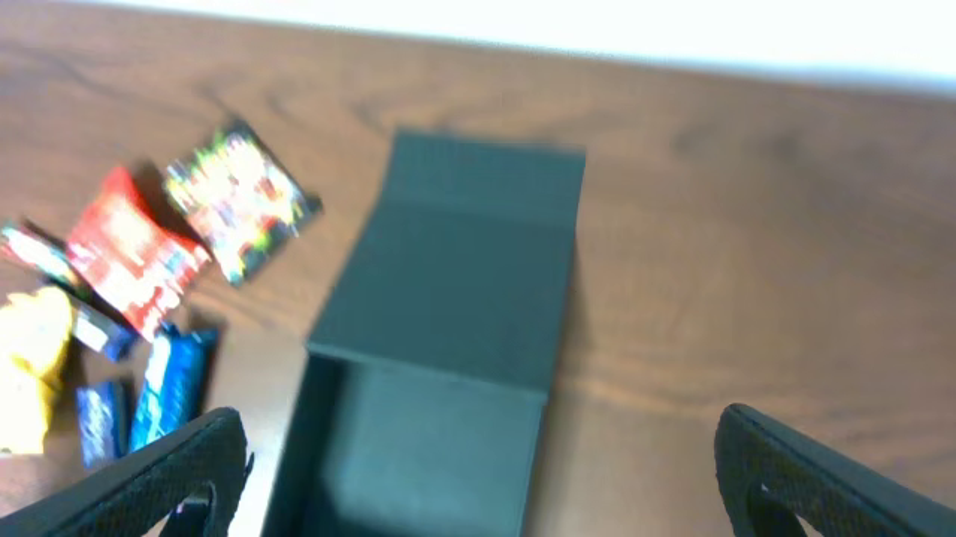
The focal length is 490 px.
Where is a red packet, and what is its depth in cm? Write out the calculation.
Position in the image: (138, 261)
Edge pixels: (96, 291), (160, 227)
Apparent size = √((160 − 96)² + (291 − 227)²) = 91 px
Physical size ≈ 9.4 cm
Distance = focal length × physical size ÷ apparent size = 490 × 9.4 ÷ 91 = 50.6 cm
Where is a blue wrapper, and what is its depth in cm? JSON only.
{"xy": [168, 404], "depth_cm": 44.6}
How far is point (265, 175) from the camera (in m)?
0.511
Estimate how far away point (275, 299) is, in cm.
49.4
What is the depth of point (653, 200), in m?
0.468
